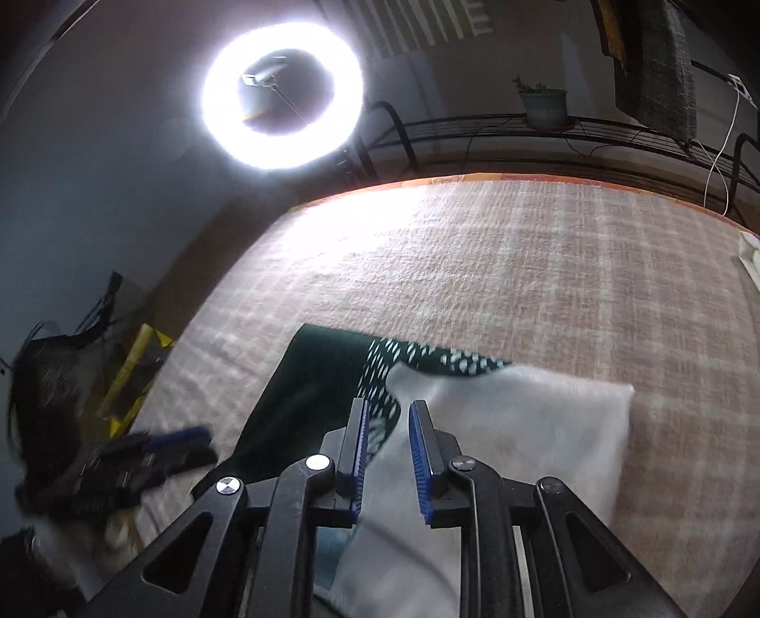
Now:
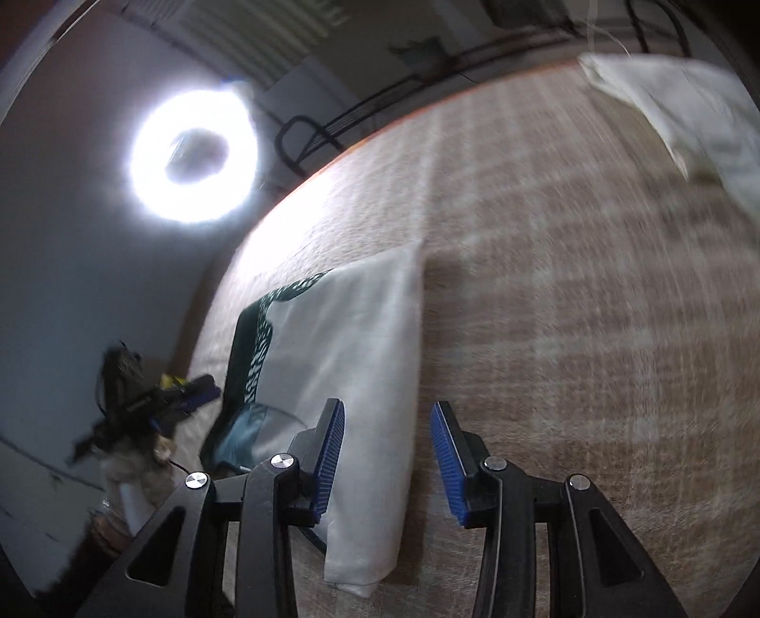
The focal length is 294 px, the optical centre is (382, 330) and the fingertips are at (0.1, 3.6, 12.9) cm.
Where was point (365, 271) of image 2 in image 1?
[570, 401]
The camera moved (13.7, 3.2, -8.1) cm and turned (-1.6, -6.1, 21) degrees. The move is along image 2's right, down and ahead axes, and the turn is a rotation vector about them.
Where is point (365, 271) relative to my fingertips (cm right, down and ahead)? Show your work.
Same point in image 1: (570, 401)
Lens distortion: too large to triangulate
Depth by eye ≈ 20.0 cm
Right of the camera = (x − centre x) × depth ÷ focal length = (365 − 382) × 20.0 ÷ 294 = -1.2 cm
Down from the camera = (y − centre y) × depth ÷ focal length = (271 − 330) × 20.0 ÷ 294 = -4.0 cm
Offset = (right, down, depth) − fingertips = (-1.2, -4.0, 20.0) − (0.1, 3.6, 12.9) = (-1.3, -7.6, 7.1) cm
Would closing now pinch that exact spot? no
